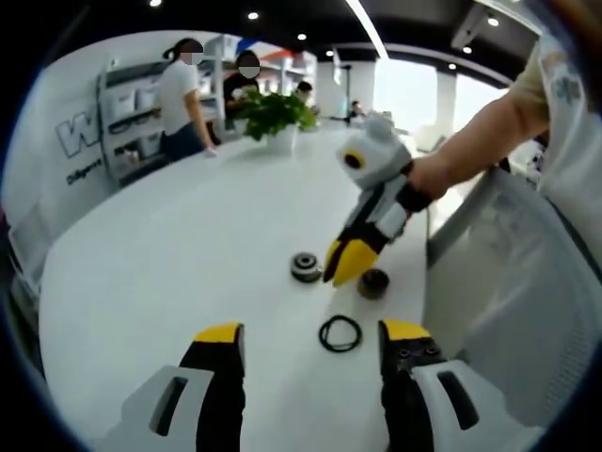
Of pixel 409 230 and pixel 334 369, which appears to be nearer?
pixel 334 369

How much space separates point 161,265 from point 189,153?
1142mm

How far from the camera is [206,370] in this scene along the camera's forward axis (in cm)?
5.8

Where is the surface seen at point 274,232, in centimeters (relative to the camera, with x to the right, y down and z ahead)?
(-6.0, 0.2, 35.3)

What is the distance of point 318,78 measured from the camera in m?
4.00

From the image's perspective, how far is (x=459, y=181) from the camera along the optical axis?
21.2cm

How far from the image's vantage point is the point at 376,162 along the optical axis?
0.20 meters

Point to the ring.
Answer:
(339,333)

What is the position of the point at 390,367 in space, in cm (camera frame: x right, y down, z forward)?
(3.5, 5.7, 6.4)

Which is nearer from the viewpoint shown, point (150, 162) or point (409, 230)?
point (409, 230)

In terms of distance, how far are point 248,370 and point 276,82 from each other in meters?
3.84

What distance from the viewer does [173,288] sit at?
24.0cm

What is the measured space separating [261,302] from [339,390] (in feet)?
0.45

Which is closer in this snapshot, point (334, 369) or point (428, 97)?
point (334, 369)

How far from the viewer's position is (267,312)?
221 millimetres

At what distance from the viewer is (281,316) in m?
0.22

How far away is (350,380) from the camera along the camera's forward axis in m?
0.15

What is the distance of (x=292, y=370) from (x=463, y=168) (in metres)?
0.32
